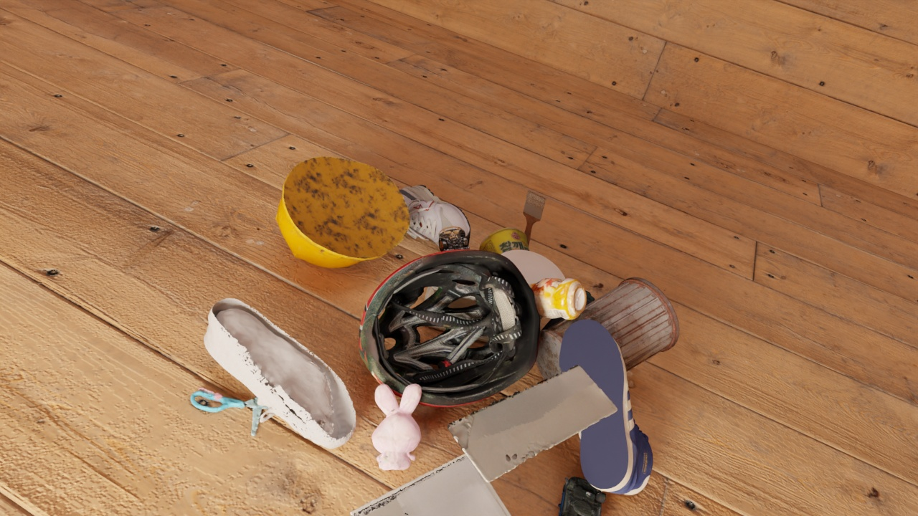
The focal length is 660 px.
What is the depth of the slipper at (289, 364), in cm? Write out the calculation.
Opposite edges: (207, 322), (353, 432)
Real size across the line of sight ~ 23.8 cm
Size in pixels = sqrt((353 - 207)**2 + (432 - 322)**2) = 183 px
Depth = focal length * real size / size in pixels = 660 * 23.8 / 183 = 85.8 cm
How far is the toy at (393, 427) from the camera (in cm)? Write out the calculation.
Opposite edges: (385, 384), (384, 470)
Real size across the line of sight ~ 11.1 cm
Size in pixels = sqrt((385 - 384)**2 + (470 - 384)**2) = 86 px
Depth = focal length * real size / size in pixels = 660 * 11.1 / 86 = 85.2 cm
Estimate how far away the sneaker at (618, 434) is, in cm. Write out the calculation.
Opposite edges: (586, 319), (623, 495)
Real size across the line of sight ~ 24.6 cm
Size in pixels = sqrt((623 - 586)**2 + (495 - 319)**2) = 180 px
Depth = focal length * real size / size in pixels = 660 * 24.6 / 180 = 90.2 cm
